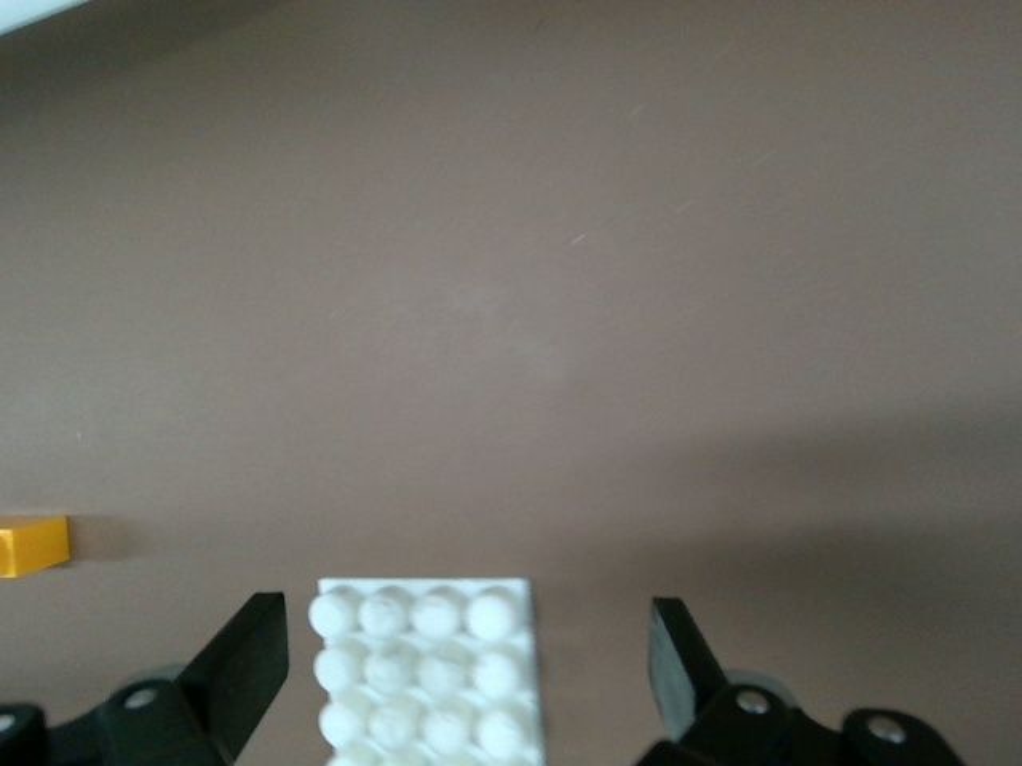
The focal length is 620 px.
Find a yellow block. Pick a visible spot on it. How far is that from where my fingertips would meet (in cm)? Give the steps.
Where the fingertips would meet: pixel (474, 610), depth ~ 16.4 cm
Yellow block: pixel (34, 541), depth ~ 40.4 cm
Forward = object depth - fingertip depth = 40.4 - 16.4 = 24.0 cm
Right of the fingertips ~ -30.6 cm
Down from the fingertips ~ 4.4 cm
Total distance = sqrt(forward**2 + right**2 + down**2) = sqrt(24.0**2 + (-30.6)**2 + 4.4**2) = 39.1 cm
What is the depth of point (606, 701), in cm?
32.1
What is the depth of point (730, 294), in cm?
30.1
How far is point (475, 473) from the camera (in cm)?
33.9
